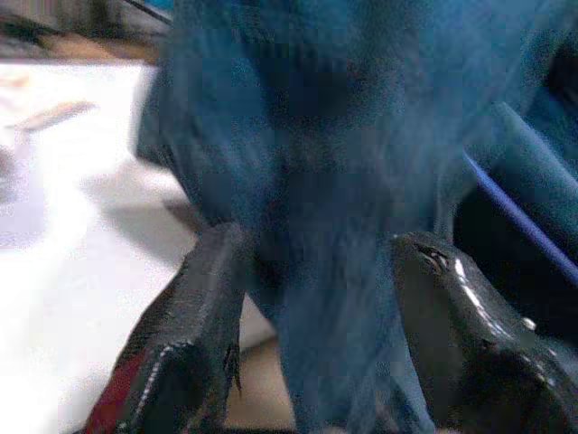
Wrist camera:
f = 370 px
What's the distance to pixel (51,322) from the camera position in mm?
248
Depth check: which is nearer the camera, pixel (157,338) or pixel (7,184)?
pixel (157,338)
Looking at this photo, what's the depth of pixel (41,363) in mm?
225
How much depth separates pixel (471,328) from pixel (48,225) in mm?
262
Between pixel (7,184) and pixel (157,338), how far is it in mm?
404
